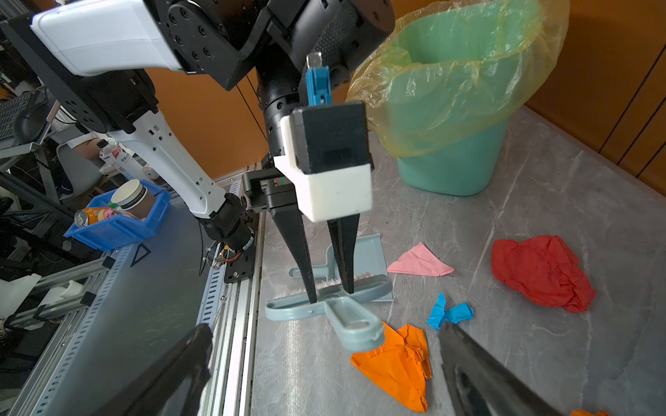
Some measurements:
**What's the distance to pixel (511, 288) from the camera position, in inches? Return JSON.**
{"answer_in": 13.7}

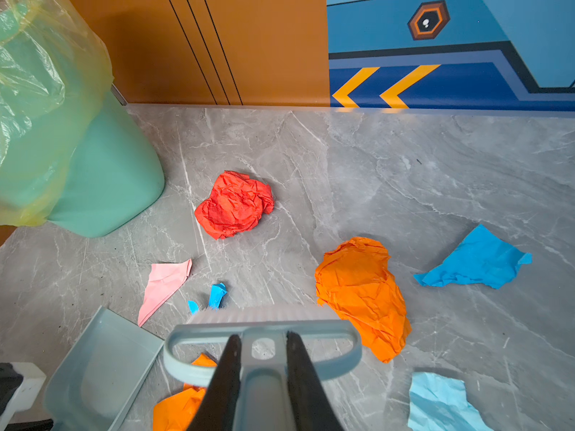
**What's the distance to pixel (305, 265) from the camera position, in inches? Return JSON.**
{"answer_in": 12.6}

